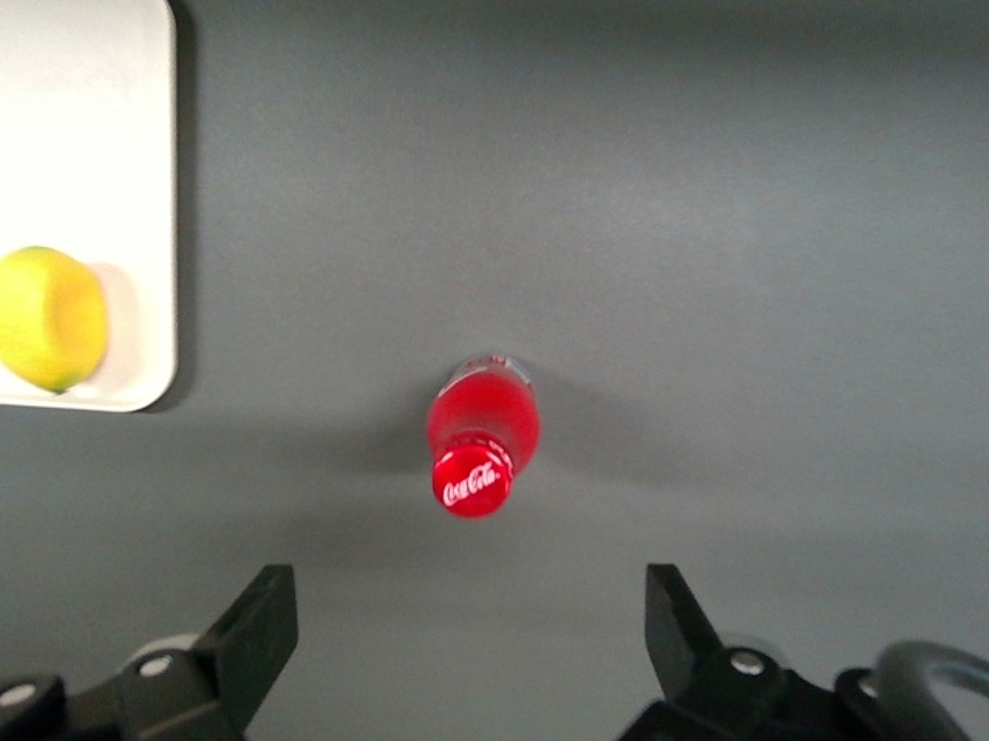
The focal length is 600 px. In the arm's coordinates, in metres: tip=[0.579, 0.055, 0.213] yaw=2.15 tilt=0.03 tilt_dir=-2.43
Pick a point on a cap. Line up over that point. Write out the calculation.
Cap: pixel (472, 474)
Where the gripper would land: (473, 516)
Gap right in the image ≈ 0.000 m
Gap up in the image ≈ 0.014 m
Image right, in the arm's axes = (cos(yaw), sin(yaw)) = (cos(2.15), sin(2.15)) = (-0.547, 0.837)
Image up, in the arm's axes = (-sin(yaw), cos(yaw)) = (-0.837, -0.547)
Move = gap right × image right + gap up × image up = 0.000 × (-0.547, 0.837) + 0.014 × (-0.837, -0.547) = (-0.012, -0.008) m
New position = tip + move = (0.579, 0.055) + (-0.012, -0.008) = (0.567, 0.047) m
Length of the move = √((-0.012)² + (-0.008)²) = 0.014 m
Lined up before the move (within 0.02 m)? 0.014 < 0.02, so yes
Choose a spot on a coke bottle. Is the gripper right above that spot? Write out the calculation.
Coke bottle: pixel (486, 448)
Where the gripper would land: (473, 516)
Gap right in the image ≈ 0.004 m
Gap up in the image ≈ 0.023 m
Image right, in the arm's axes = (cos(yaw), sin(yaw)) = (cos(2.15), sin(2.15)) = (-0.547, 0.837)
Image up, in the arm's axes = (-sin(yaw), cos(yaw)) = (-0.837, -0.547)
Move = gap right × image right + gap up × image up = 0.004 × (-0.547, 0.837) + 0.023 × (-0.837, -0.547) = (-0.021, -0.009) m
New position = tip + move = (0.579, 0.055) + (-0.021, -0.009) = (0.558, 0.046) m
Length of the move = √((-0.021)² + (-0.009)²) = 0.023 m
Lined up (within 0.02 m)? 0.023 ≥ 0.02, so no
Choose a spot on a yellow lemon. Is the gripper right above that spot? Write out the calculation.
Yellow lemon: pixel (53, 304)
Where the gripper would land: (473, 516)
Gap right in the image ≈ -0.236 m
Gap up in the image ≈ 0.078 m
Image right, in the arm's axes = (cos(yaw), sin(yaw)) = (cos(2.15), sin(2.15)) = (-0.547, 0.837)
Image up, in the arm's axes = (-sin(yaw), cos(yaw)) = (-0.837, -0.547)
Move = gap right × image right + gap up × image up = -0.236 × (-0.547, 0.837) + 0.078 × (-0.837, -0.547) = (0.064, -0.240) m
New position = tip + move = (0.579, 0.055) + (0.064, -0.240) = (0.643, -0.185) m
Length of the move = √(0.064² + (-0.240)²) = 0.248 m
Lined up (within 0.02 m)? 0.248 ≥ 0.02, so no
